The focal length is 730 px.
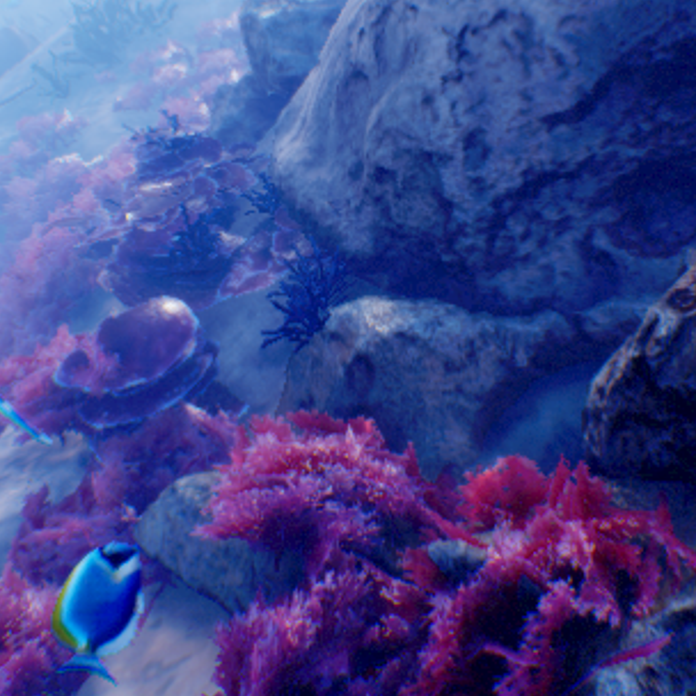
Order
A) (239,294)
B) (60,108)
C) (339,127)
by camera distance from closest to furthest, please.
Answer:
(339,127) → (239,294) → (60,108)

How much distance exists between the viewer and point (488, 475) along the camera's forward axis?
3.70m

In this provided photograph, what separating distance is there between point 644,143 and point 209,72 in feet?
36.4

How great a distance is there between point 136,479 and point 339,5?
5.71 meters

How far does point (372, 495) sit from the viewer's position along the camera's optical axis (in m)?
4.08

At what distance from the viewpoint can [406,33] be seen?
5048mm

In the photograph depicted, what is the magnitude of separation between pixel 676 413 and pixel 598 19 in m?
2.60

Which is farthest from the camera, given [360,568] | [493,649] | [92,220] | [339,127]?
[92,220]

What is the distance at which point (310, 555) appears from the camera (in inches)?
149

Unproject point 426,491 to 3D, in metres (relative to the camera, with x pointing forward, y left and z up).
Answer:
(4.16, -0.42, -0.71)

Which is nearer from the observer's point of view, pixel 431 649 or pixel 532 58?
pixel 431 649

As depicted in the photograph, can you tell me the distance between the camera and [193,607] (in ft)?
15.6

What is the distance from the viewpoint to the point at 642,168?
4.66 m

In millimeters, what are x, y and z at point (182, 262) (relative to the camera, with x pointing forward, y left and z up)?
(7060, 1608, 882)

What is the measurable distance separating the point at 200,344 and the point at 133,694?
117 inches

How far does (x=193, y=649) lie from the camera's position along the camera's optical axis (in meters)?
4.46

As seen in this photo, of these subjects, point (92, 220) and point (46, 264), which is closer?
point (46, 264)

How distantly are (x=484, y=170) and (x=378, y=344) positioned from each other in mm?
1378

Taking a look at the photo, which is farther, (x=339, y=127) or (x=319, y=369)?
(x=339, y=127)

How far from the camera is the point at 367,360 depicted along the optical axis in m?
5.04

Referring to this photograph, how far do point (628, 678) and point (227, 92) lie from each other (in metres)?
8.45

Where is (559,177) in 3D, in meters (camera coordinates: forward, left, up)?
(4.81, -1.43, 1.17)

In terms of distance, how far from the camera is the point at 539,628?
2841mm
